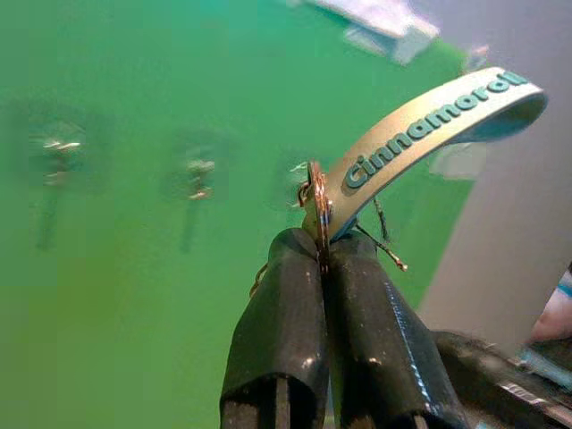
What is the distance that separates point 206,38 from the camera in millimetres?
255

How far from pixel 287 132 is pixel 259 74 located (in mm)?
54

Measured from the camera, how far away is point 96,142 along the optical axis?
24.7cm

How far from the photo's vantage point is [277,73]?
288 mm

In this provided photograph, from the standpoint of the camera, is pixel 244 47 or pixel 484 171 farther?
pixel 484 171

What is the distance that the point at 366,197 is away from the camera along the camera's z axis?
0.083m

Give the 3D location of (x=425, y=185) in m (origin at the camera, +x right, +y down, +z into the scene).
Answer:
(0.159, -0.035, 0.423)

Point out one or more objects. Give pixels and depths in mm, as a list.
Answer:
- keys [318,206]: 87 mm

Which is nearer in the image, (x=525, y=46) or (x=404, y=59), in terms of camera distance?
(x=404, y=59)

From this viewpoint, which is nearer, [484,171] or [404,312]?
[404,312]

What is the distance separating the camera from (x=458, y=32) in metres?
0.359

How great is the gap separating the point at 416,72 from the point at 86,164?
0.997 feet

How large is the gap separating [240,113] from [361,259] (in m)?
0.233

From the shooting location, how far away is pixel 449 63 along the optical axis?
0.368 m

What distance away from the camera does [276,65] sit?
28.6cm

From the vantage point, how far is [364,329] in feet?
0.201

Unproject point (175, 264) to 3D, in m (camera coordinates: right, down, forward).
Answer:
(-0.099, 0.043, 0.312)

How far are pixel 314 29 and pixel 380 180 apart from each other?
0.251m
